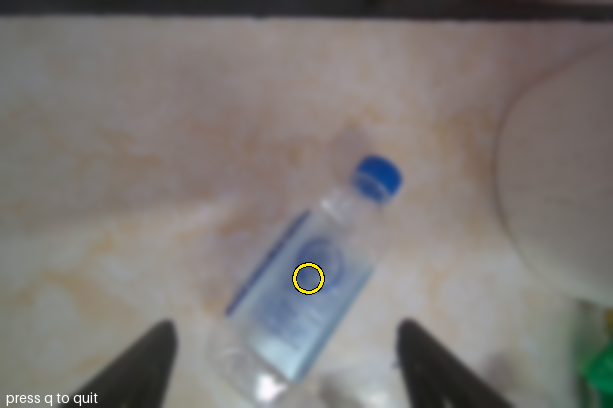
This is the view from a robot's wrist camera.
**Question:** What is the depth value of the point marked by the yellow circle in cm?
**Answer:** 13.2

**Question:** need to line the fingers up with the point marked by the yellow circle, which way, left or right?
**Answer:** right

